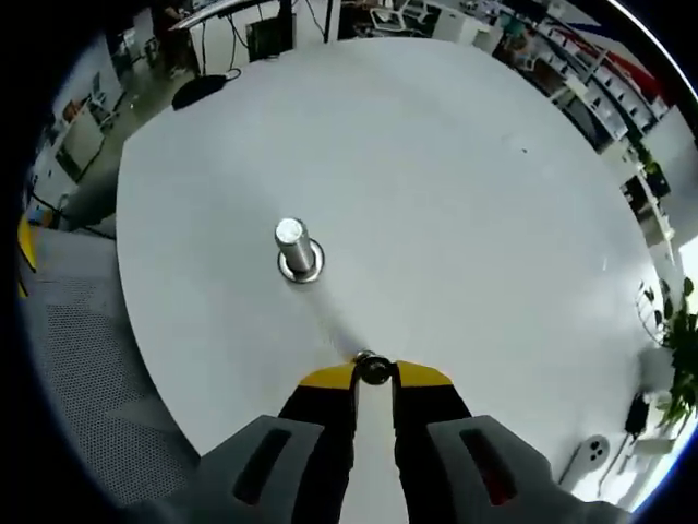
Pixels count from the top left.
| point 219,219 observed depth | 18.8 centimetres. |
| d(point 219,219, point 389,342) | 19.2 centimetres. |
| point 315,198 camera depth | 20.8 centimetres. |
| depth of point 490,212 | 23.5 centimetres. |
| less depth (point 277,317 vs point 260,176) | Point 277,317. |
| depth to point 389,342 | 17.6 centimetres. |
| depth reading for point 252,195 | 20.1 centimetres. |
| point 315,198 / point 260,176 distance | 6.9 centimetres. |
